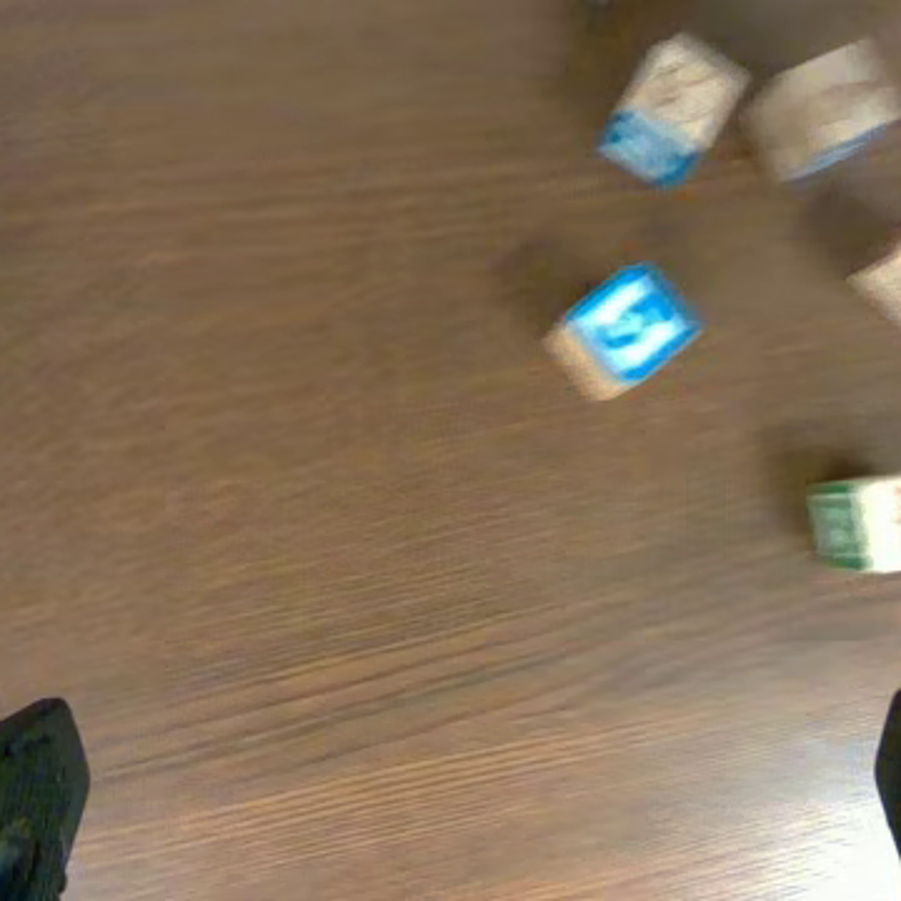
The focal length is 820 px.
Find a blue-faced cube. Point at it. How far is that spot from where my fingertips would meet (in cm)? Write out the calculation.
Where the fingertips would meet: pixel (479, 740), depth: about 9.5 cm
Blue-faced cube: pixel (626, 326), depth: about 26.0 cm
Forward = object depth - fingertip depth = 26.0 - 9.5 = 16.5 cm
Right of the fingertips: about 4.5 cm
Down from the fingertips: about -7.4 cm
Total distance = sqrt(forward^2 + right^2 + down^2) = sqrt(16.5^2 + 4.5^2 + (-7.4)^2) = 18.6 cm
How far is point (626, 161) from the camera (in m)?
0.296
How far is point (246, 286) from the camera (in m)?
0.276
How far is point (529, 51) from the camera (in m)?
0.298
